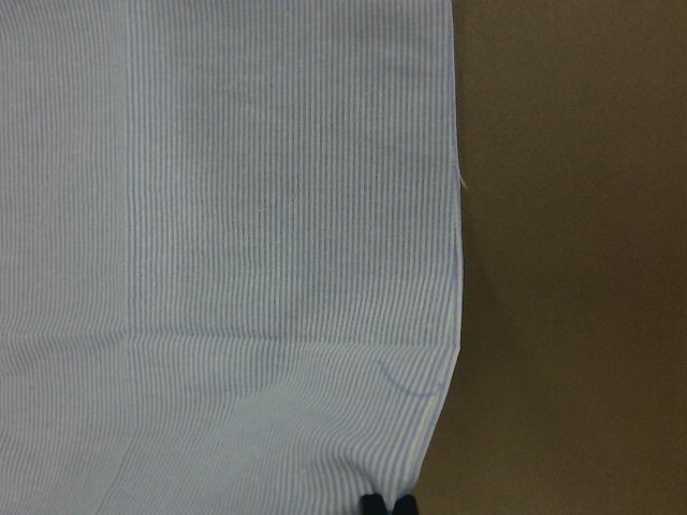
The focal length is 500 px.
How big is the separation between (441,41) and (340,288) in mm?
117

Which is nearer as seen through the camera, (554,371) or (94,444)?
(554,371)

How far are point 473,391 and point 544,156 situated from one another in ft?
0.351

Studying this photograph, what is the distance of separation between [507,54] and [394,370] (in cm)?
14.4

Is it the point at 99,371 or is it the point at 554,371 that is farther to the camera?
the point at 99,371

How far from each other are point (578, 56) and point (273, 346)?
183 millimetres

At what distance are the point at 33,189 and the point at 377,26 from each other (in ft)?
0.591

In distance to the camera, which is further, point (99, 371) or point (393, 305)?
point (99, 371)

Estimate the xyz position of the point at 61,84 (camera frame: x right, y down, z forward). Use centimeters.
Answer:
(-13.4, -8.1, 23.5)

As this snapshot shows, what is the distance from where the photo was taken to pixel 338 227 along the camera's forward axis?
0.733ft

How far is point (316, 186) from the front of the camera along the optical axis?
0.732 ft

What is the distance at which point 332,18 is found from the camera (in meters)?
0.220

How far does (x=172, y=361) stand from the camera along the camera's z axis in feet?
0.769

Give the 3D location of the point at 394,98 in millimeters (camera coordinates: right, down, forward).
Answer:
(22, -69, 218)

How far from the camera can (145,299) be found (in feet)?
0.768

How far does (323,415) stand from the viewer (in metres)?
0.200

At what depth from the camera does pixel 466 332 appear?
0.219 meters

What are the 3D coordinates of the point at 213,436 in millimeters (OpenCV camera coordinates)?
(-59, 80, 221)

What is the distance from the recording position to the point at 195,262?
0.758 ft

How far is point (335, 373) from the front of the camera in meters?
0.217

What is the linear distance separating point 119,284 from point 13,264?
0.190 feet
